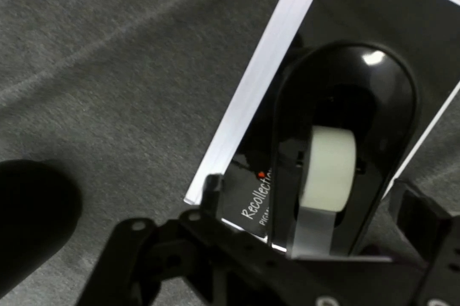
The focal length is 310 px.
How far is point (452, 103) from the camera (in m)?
0.209
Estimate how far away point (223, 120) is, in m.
0.214
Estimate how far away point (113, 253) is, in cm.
9.3
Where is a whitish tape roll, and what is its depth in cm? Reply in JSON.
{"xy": [326, 187], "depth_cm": 14.4}
